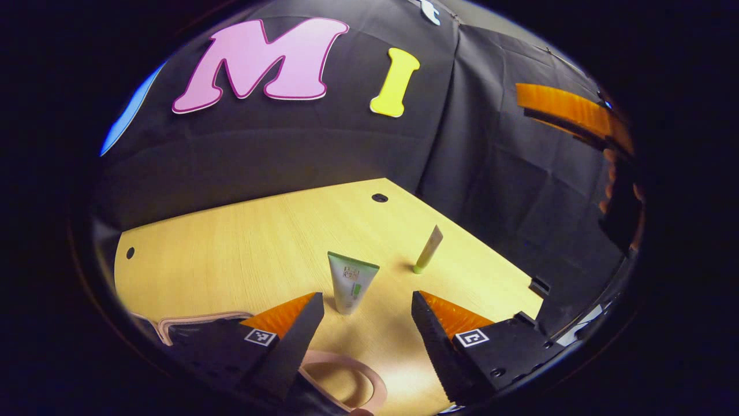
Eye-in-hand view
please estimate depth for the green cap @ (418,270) 35.0 centimeters
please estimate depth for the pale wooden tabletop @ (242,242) 34.3 centimeters
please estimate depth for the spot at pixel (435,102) 55.5 centimeters
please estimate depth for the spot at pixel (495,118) 54.5 centimeters
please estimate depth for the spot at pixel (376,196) 61.7 centimeters
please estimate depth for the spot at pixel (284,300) 25.7 centimeters
